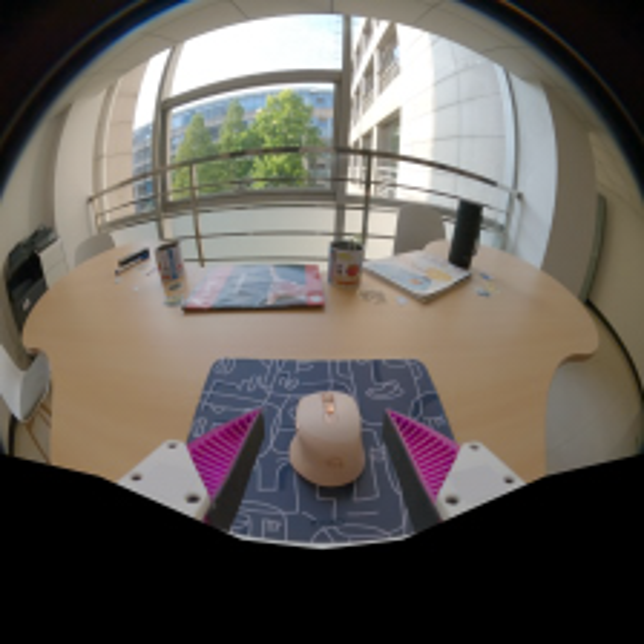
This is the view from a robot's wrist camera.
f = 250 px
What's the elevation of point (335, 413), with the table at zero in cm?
about 4.6 cm

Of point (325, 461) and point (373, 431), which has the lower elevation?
point (373, 431)

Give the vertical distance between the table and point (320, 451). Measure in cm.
about 4.3 cm

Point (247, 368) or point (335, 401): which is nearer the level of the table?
point (247, 368)

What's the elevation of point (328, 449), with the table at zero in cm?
about 4.5 cm

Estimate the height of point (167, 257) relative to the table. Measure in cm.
about 6.5 cm

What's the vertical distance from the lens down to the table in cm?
about 24.8 cm

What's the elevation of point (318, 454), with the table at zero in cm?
about 4.1 cm

